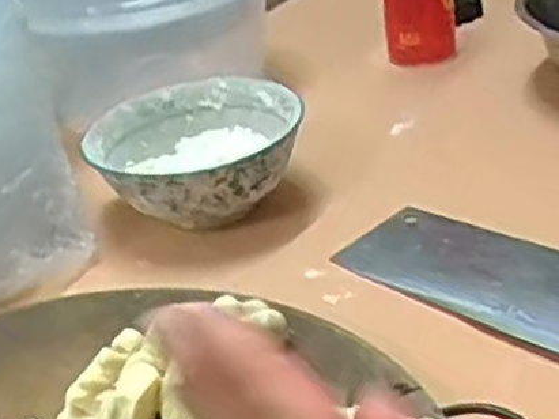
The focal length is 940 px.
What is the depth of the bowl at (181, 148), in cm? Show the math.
Edge pixels: (85, 162), (305, 108)
Physical size: about 15.7 cm
Apparent size = sqrt((305 - 85)^2 + (162 - 108)^2) = 227 px
Distance = focal length * physical size / apparent size = 940 * 15.7 / 227 = 65.0 cm
